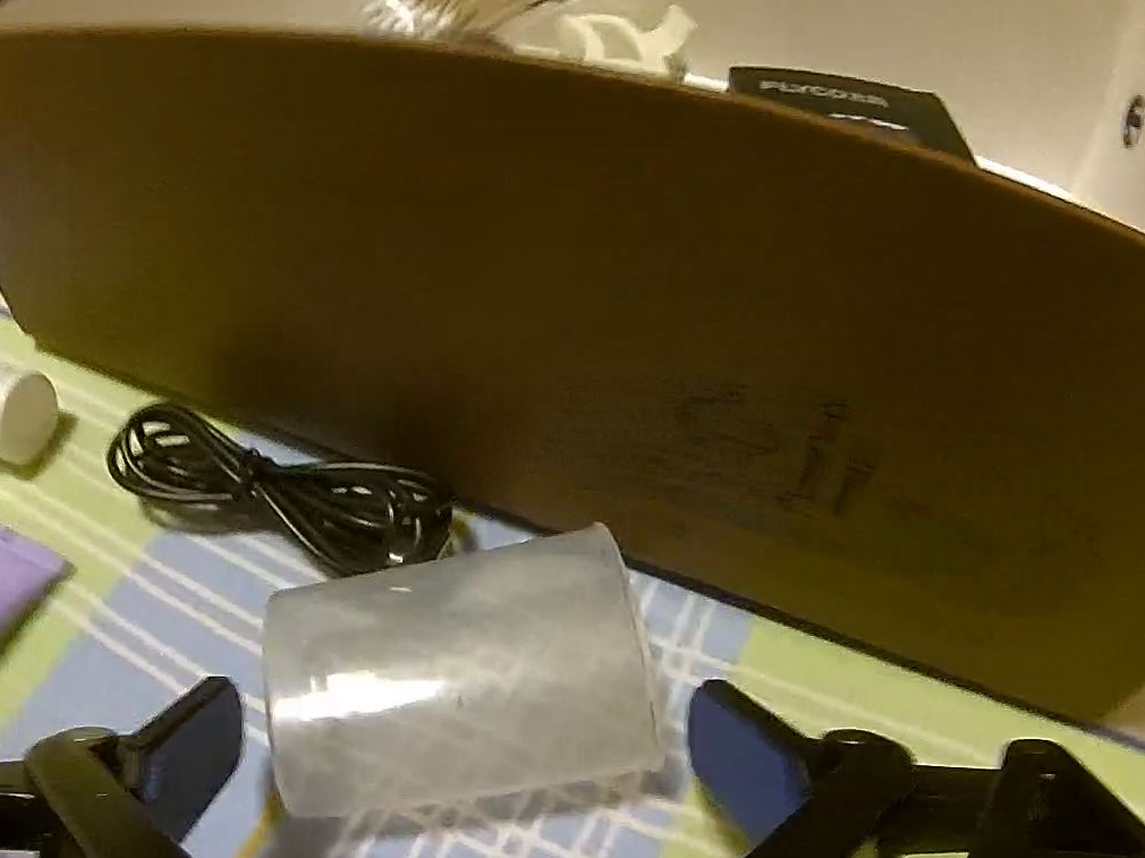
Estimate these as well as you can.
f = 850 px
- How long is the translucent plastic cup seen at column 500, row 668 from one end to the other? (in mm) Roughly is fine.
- 70 mm
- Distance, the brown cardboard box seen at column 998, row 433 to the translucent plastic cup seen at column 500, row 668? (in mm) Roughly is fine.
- 92 mm
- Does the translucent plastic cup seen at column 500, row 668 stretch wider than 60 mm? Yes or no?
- no
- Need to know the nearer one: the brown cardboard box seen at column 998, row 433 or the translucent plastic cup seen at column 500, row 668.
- the brown cardboard box
